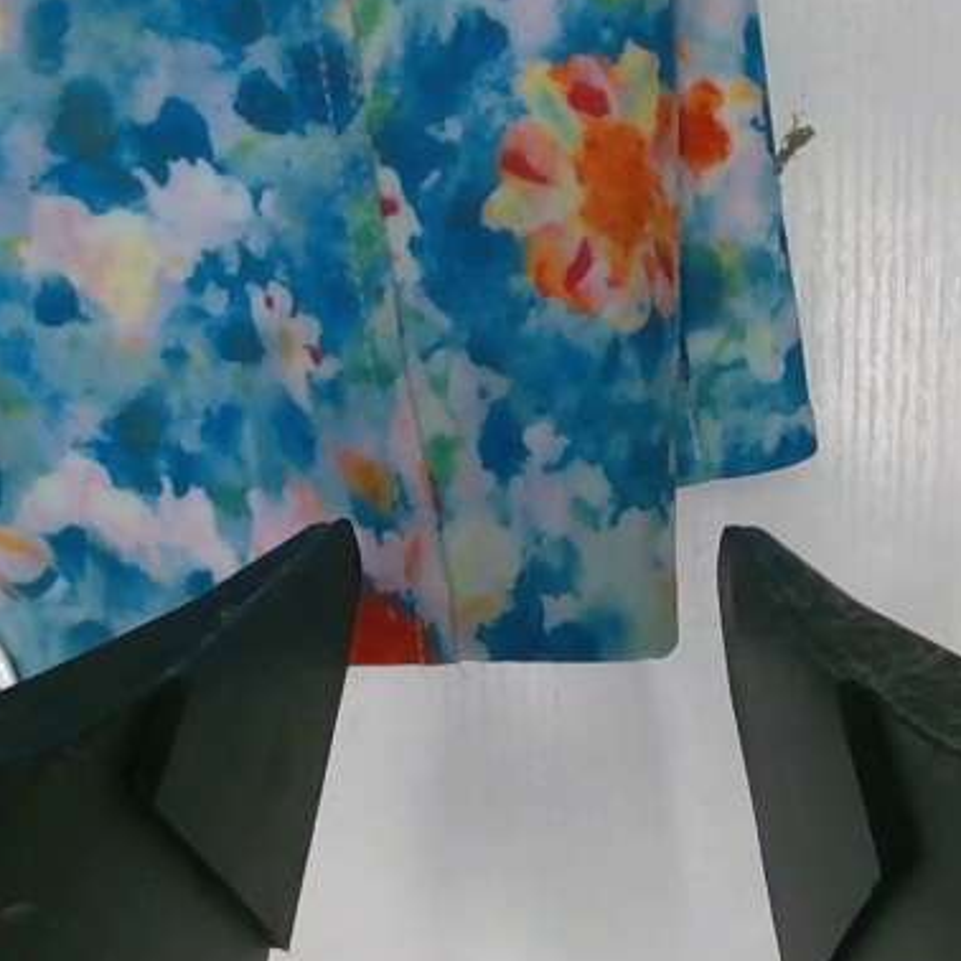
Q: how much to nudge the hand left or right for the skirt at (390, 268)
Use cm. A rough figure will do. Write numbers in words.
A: left by two centimetres
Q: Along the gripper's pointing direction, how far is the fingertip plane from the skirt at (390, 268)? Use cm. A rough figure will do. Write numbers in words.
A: four centimetres
